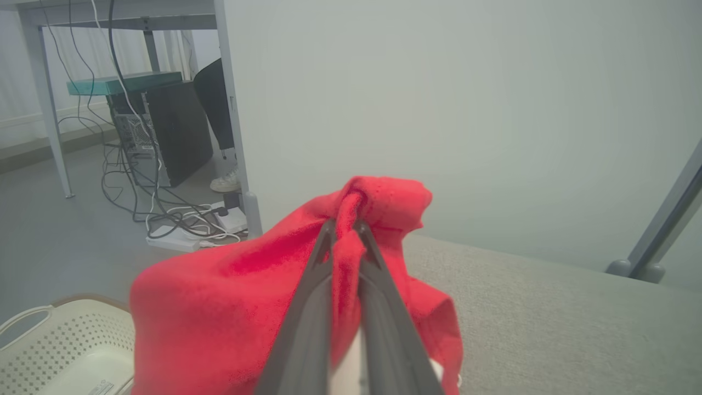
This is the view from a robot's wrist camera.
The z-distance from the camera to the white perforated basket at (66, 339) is 0.56 m.
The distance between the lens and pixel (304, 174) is 0.73 m.
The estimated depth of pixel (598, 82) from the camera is 0.47 m.
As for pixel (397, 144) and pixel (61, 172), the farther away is pixel (61, 172).
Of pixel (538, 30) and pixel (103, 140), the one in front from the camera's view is pixel (538, 30).
